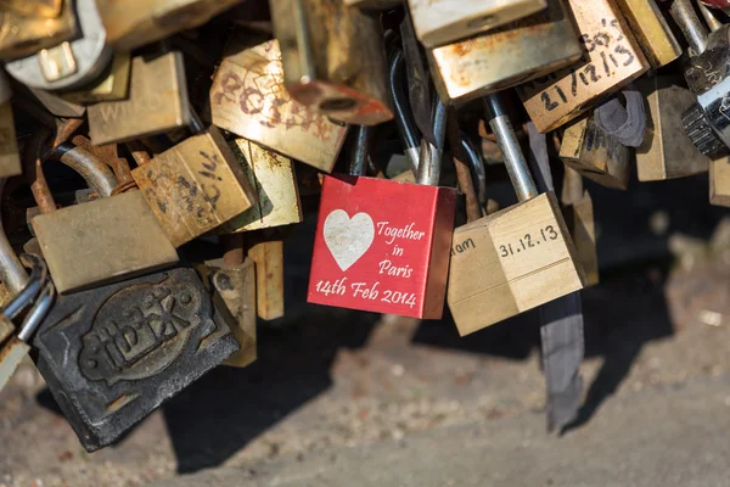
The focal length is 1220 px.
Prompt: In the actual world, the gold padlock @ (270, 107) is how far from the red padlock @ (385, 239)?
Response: 0.058 m

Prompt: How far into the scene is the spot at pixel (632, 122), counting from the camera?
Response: 0.412 m

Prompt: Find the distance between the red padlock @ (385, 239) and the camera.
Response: 0.405 m

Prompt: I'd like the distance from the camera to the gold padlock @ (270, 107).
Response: 0.389 m

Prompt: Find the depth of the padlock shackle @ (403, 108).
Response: 0.417 m

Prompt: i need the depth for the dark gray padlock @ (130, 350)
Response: 0.393 m

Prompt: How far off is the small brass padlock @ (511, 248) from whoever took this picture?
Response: 0.408 m

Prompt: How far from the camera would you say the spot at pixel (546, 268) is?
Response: 0.405 m

